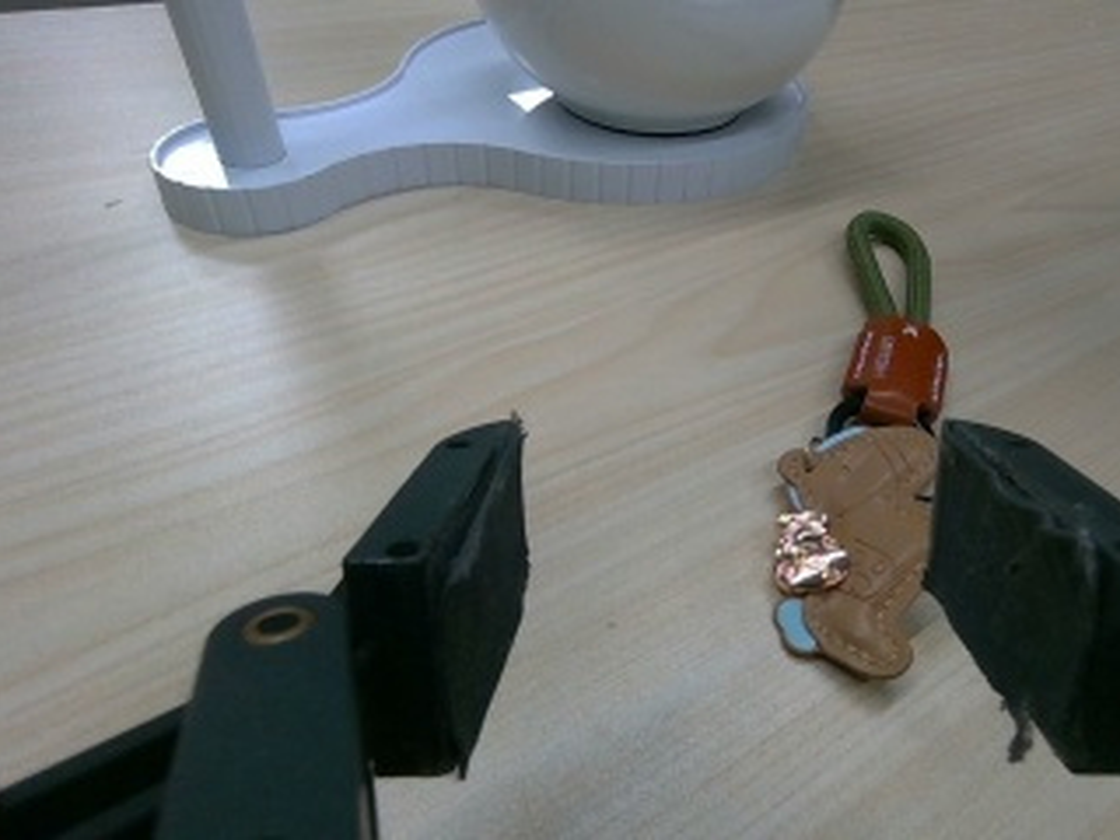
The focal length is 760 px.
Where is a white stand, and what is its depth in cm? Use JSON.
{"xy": [460, 124], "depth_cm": 26.7}
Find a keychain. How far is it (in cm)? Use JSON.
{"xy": [855, 526], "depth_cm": 15.6}
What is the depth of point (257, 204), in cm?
22.7
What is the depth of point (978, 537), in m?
0.088
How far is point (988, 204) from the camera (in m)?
0.291
